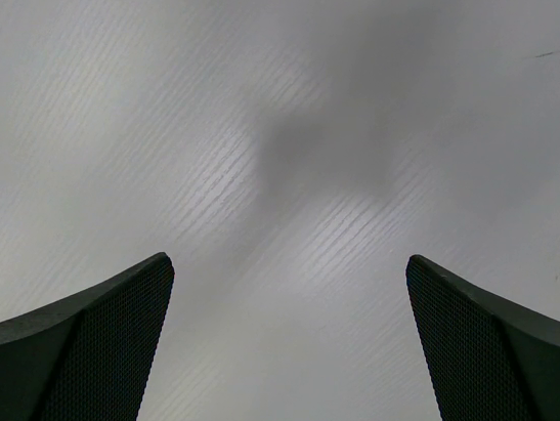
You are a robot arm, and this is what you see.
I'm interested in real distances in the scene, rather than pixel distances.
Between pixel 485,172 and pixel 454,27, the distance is 7.6 cm.
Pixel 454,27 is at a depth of 19.1 cm.
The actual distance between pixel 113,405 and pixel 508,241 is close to 21.2 cm.
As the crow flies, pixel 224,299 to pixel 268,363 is 5.4 cm.
